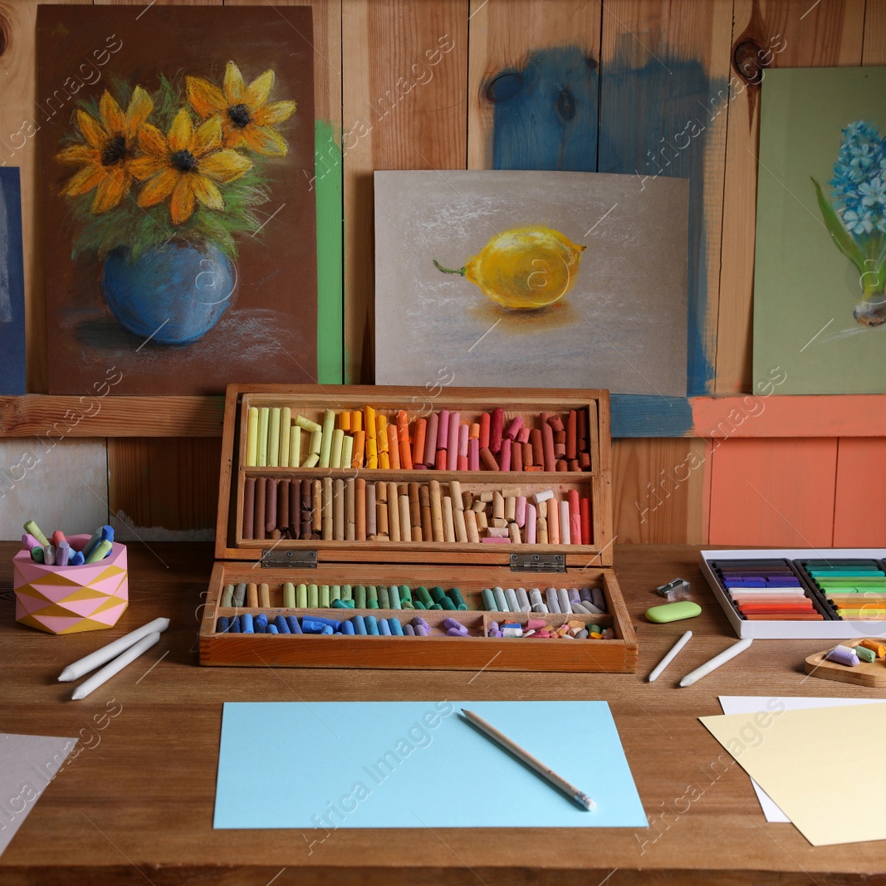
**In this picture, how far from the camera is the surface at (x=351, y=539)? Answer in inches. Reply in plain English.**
The estimated depth of the surface at (x=351, y=539) from the camera is 46.4 inches.

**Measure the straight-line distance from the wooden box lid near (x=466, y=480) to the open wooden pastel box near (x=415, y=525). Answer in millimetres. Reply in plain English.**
Taking depth into account, the wooden box lid near (x=466, y=480) and the open wooden pastel box near (x=415, y=525) are 60 millimetres apart.

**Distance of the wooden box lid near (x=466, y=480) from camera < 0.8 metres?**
No.

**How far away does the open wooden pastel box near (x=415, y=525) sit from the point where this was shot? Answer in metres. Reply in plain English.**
The open wooden pastel box near (x=415, y=525) appears at a camera distance of 1.191 metres.

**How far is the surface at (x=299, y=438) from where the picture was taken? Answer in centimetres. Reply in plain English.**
The camera sees the surface at (x=299, y=438) at a depth of 122.8 centimetres.

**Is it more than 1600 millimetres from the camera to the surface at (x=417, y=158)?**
No.

